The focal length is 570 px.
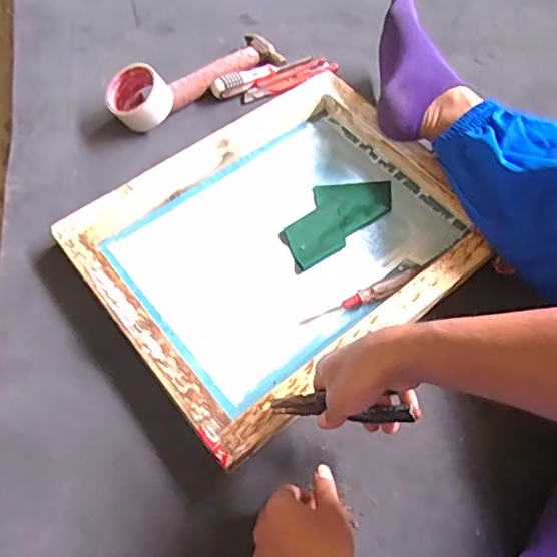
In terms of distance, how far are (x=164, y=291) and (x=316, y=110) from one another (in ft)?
1.14

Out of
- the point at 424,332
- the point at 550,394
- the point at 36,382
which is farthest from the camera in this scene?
the point at 36,382

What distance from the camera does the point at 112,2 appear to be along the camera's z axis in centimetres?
95.1

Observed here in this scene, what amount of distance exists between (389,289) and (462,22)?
521 mm

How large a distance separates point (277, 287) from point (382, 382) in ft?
0.88

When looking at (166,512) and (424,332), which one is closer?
(424,332)

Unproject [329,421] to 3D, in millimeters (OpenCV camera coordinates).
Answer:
(48, 136, 544)

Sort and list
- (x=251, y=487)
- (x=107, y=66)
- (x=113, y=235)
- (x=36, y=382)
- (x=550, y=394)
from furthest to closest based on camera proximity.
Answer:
(x=107, y=66)
(x=113, y=235)
(x=36, y=382)
(x=251, y=487)
(x=550, y=394)

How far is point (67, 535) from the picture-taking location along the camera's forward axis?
592mm

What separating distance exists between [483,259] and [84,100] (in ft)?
2.00

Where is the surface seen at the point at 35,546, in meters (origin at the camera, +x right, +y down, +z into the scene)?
(-0.246, 0.271, 0.580)

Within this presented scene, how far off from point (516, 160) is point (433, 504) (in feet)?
1.27

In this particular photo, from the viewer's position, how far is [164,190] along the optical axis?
76.9cm

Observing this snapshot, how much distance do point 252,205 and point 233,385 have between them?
0.25m

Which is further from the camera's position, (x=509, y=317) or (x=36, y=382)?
(x=36, y=382)

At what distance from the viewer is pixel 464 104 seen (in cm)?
72.8

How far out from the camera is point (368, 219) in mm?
749

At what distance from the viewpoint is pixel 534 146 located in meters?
0.65

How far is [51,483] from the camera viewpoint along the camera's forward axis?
2.010 ft

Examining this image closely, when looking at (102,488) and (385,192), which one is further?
(385,192)

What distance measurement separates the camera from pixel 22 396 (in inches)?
25.49

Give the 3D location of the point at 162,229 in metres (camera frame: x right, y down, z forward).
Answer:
(-0.154, -0.065, 0.761)

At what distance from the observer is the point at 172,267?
0.74 meters
